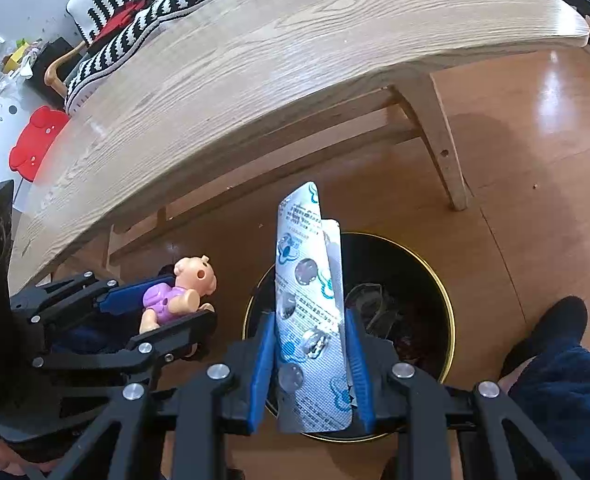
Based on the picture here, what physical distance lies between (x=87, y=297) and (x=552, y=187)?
0.801m

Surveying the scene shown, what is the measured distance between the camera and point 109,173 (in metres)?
0.260

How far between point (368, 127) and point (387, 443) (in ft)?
2.430

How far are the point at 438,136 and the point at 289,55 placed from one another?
0.797 feet

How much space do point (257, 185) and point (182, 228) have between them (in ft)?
0.567

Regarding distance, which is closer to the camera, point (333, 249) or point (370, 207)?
point (333, 249)

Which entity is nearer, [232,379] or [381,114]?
[232,379]

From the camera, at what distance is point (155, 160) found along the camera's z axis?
0.222 meters

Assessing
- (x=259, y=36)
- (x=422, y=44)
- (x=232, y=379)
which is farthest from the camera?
(x=259, y=36)

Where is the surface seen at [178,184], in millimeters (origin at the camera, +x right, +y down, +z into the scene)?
(-99, -47, 224)

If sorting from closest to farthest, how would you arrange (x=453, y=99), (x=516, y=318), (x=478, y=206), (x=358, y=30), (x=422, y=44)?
(x=422, y=44) → (x=358, y=30) → (x=516, y=318) → (x=478, y=206) → (x=453, y=99)

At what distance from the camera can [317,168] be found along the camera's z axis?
43.6 cm

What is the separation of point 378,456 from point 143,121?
65.4 centimetres

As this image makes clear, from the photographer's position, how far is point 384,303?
0.445m

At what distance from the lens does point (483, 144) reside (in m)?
0.554

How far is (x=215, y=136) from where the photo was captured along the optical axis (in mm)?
198

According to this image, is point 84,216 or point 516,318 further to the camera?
point 516,318

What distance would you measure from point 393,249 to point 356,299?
7.78 inches

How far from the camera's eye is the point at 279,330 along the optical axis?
11.3cm

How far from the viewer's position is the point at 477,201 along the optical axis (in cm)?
51.8

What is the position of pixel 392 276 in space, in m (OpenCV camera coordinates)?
(0.140, 0.051, 0.388)

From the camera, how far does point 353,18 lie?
0.667ft

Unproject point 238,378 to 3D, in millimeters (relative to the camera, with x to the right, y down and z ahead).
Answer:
(-17, 41, 77)
